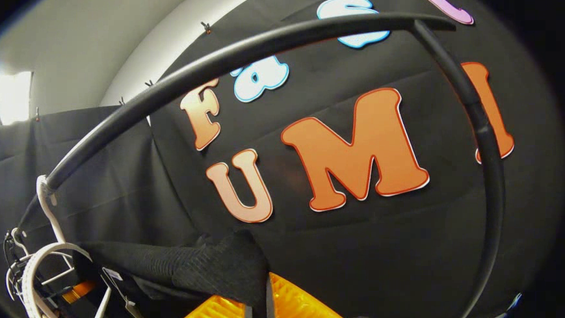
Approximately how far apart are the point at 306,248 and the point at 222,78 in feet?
2.83

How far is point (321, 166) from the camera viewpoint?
0.66m

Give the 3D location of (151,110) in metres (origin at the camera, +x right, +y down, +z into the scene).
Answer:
(-0.095, -0.043, 0.129)

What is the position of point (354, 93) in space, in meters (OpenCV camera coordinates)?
(0.221, -0.226, 0.577)

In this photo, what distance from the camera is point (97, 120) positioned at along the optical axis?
94.4cm

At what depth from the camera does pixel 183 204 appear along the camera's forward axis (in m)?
1.10

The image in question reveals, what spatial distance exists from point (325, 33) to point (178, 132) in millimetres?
1096

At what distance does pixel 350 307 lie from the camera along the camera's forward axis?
64.7 centimetres

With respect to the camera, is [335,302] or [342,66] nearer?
[342,66]

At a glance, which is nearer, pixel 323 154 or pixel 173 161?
pixel 323 154

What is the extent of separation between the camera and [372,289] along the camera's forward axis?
23.65 inches

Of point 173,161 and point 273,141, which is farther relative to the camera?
point 173,161

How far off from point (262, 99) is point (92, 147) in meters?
0.66

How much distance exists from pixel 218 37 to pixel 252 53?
93.8 centimetres

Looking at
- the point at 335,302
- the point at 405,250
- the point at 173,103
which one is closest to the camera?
the point at 405,250

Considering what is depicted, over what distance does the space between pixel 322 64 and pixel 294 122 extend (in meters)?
0.24

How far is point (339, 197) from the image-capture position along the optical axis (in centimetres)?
64.3

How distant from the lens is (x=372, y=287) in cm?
60.0

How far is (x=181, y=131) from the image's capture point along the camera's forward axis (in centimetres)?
101.6

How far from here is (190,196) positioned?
1047 millimetres

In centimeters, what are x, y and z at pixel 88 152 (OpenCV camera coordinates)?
(-17.8, -1.2, 13.2)

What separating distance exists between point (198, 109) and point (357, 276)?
3.514 ft

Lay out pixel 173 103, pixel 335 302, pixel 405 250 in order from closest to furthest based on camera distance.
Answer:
1. pixel 405 250
2. pixel 335 302
3. pixel 173 103
